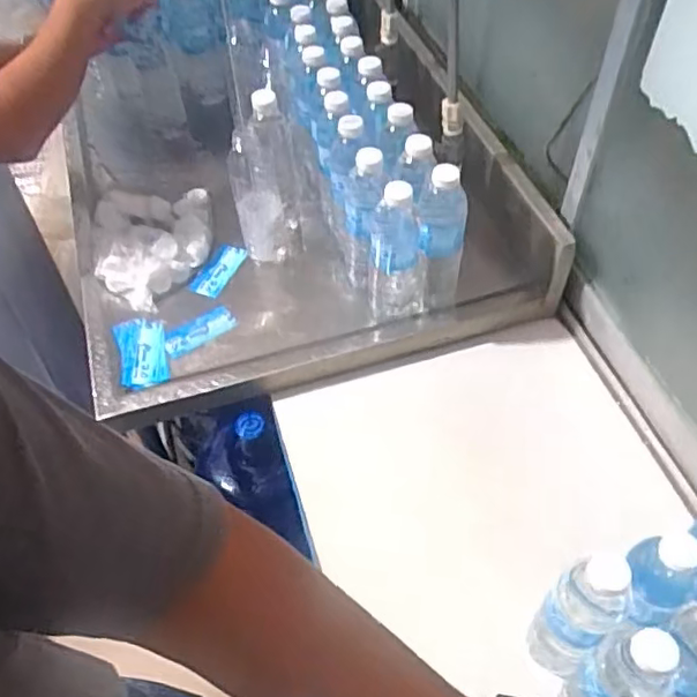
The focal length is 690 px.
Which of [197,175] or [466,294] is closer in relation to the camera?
[466,294]

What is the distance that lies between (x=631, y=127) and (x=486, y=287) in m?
0.28

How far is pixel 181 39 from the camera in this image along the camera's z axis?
110.2cm

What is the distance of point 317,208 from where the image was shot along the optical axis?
102.0cm

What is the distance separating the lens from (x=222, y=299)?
3.136 ft

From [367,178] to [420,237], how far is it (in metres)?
0.11

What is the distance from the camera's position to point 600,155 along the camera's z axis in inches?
32.40

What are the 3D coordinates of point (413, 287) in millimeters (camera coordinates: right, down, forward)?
(85, -79, 903)

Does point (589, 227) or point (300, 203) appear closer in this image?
point (589, 227)

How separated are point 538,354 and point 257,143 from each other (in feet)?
1.50

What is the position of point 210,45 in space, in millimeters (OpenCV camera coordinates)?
(-217, -477, 1085)

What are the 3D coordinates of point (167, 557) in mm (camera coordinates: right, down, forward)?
(-92, 106, 349)

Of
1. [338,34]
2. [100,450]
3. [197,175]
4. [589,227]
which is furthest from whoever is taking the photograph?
[197,175]

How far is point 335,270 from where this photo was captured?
3.179 feet

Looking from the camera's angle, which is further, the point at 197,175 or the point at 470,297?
the point at 197,175

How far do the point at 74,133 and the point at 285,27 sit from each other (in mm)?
427

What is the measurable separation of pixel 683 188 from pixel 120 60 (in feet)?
3.05

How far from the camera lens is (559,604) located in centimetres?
60.4

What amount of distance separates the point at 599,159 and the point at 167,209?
597mm

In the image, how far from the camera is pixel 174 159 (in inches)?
44.49

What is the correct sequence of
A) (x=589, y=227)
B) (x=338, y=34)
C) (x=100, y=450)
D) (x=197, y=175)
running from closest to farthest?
1. (x=100, y=450)
2. (x=589, y=227)
3. (x=338, y=34)
4. (x=197, y=175)

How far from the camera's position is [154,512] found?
0.35 m

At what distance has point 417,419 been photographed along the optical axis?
91.3 cm
